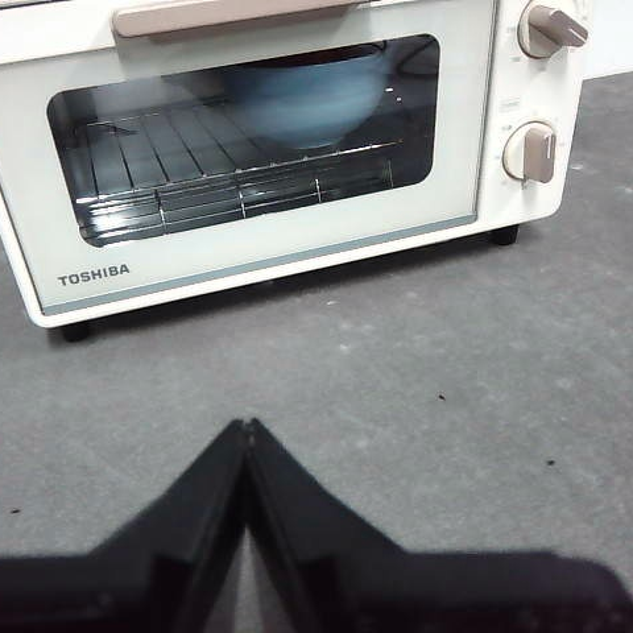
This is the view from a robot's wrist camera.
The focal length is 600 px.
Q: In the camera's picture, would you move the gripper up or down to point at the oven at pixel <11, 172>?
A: Up
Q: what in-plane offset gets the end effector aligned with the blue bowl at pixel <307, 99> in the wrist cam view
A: 3.5 centimeters to the right, 6.8 centimeters up
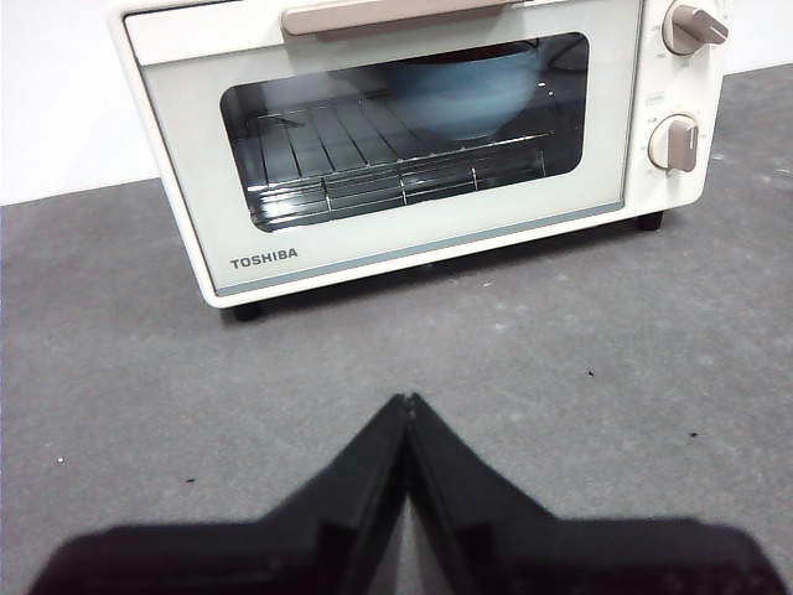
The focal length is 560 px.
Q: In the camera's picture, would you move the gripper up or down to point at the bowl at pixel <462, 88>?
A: Up
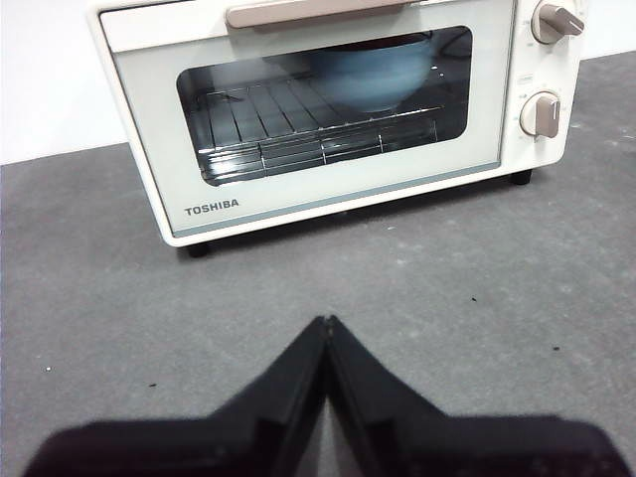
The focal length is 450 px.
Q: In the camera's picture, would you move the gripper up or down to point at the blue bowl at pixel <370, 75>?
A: Up
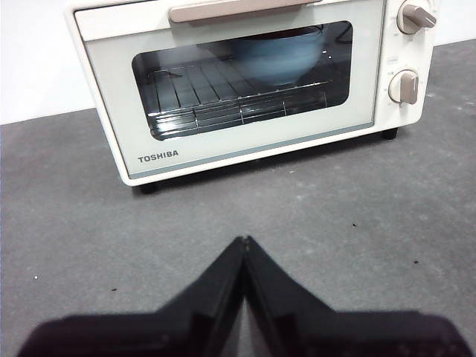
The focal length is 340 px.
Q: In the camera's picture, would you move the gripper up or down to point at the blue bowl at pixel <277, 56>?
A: Up
